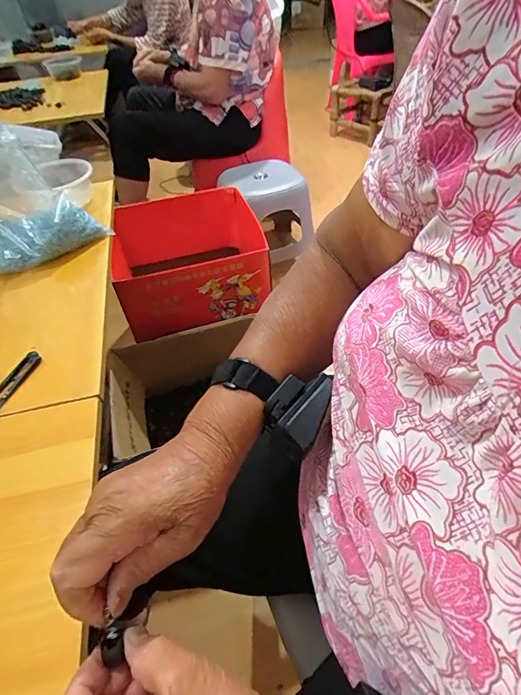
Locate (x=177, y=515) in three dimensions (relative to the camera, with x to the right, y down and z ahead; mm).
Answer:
(-50, 101, 244)

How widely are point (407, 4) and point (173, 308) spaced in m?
1.506

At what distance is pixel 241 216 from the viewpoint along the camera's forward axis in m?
1.218

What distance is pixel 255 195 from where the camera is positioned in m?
1.235

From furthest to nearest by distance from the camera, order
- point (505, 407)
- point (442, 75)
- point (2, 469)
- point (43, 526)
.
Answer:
point (2, 469)
point (43, 526)
point (442, 75)
point (505, 407)

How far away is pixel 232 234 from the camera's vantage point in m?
1.235

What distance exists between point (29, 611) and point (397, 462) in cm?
31.7

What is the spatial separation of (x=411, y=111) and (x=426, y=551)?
0.226m

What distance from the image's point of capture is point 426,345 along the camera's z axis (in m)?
0.191

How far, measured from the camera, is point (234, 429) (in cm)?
28.7

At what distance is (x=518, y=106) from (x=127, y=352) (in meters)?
0.846

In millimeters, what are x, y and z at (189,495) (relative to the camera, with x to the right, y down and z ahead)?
(-44, 92, 251)

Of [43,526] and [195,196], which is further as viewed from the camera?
[195,196]

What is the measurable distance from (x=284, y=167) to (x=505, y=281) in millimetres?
1386

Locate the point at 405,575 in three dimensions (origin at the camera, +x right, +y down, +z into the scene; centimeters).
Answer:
(7.3, 11.5, 20.4)

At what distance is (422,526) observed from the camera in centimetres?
18.0

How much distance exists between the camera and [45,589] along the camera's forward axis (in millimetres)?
330

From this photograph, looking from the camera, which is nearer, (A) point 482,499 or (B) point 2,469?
(A) point 482,499

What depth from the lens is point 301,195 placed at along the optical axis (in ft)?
4.400

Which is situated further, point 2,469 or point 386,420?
point 2,469

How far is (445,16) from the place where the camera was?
0.193 m

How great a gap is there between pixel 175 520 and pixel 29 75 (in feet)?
5.916

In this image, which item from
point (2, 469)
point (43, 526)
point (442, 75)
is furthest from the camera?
point (2, 469)
